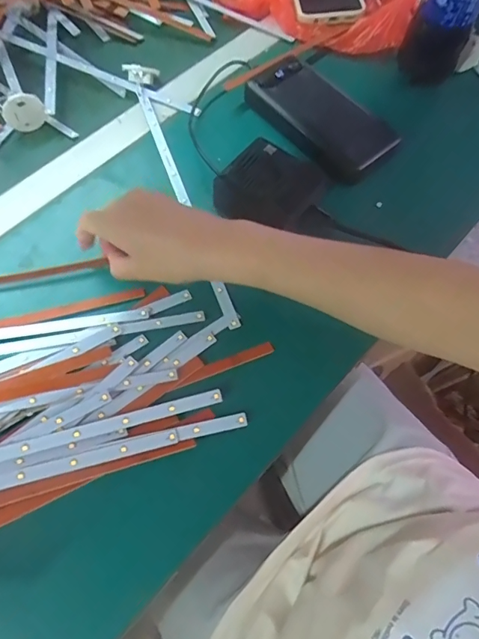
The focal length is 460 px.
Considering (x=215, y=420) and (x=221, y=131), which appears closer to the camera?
(x=215, y=420)

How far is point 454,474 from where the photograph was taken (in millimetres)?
452

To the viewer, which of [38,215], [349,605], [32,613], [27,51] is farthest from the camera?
[27,51]

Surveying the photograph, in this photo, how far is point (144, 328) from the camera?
0.37 m

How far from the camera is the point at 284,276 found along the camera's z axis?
12.55 inches

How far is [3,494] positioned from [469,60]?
0.60 metres

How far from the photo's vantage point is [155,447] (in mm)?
323

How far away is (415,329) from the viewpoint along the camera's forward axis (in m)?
0.32

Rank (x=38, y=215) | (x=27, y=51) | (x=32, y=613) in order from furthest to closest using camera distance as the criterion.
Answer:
(x=27, y=51) > (x=38, y=215) > (x=32, y=613)

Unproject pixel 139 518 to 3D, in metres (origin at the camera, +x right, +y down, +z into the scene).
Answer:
(-0.071, 0.141, 0.326)

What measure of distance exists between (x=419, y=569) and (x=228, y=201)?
0.33 m

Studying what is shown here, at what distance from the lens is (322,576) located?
1.291 feet

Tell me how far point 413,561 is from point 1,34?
25.25 inches

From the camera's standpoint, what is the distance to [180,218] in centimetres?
31.4

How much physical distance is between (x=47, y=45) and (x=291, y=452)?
0.52 metres

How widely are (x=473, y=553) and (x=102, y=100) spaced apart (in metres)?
0.54

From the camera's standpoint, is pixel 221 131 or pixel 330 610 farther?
pixel 221 131

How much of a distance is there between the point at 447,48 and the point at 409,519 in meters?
0.45

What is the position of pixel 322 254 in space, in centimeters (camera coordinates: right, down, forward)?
(5.7, -4.5, 31.4)

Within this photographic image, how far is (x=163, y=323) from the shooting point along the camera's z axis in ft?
1.23

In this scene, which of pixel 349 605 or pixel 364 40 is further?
pixel 364 40

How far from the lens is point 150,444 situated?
0.32 m

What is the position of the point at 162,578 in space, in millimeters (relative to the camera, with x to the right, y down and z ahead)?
(-54, 179, 319)
